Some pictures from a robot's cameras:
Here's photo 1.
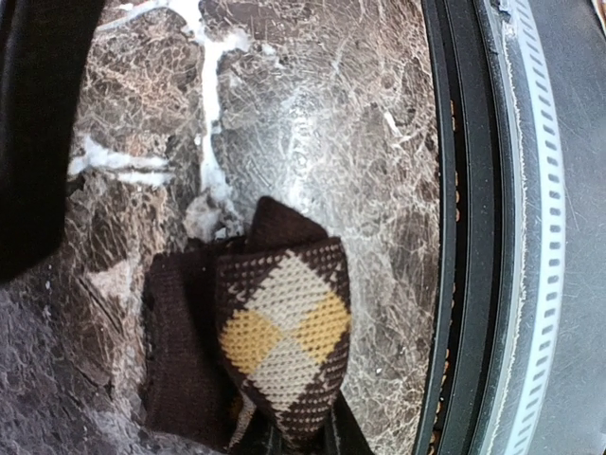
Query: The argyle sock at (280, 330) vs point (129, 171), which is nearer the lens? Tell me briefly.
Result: the argyle sock at (280, 330)
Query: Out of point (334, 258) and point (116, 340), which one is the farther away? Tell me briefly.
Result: Point (116, 340) is farther.
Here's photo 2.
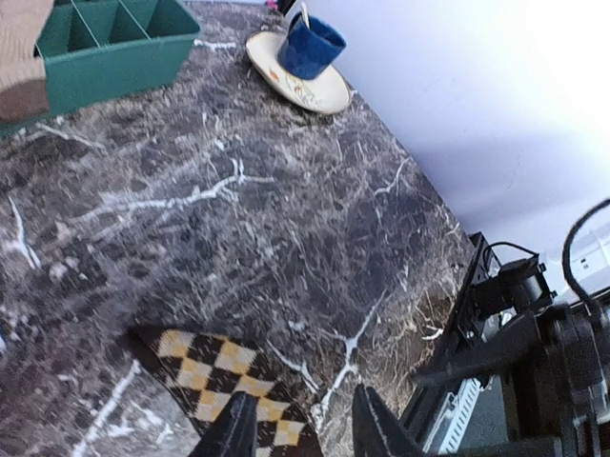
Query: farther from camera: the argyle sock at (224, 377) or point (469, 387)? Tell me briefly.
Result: The farther one is point (469, 387).
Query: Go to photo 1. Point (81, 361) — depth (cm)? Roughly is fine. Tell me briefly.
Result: It's roughly 9 cm from the lens.
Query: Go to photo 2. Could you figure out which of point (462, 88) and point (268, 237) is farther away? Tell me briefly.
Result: Point (462, 88), by depth.
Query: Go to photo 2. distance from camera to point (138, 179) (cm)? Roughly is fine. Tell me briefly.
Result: About 28 cm from the camera.
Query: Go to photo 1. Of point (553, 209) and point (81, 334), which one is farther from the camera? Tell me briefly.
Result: Point (553, 209) is more distant.
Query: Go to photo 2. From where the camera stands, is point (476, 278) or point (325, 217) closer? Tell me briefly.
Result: Point (325, 217) is the nearer one.
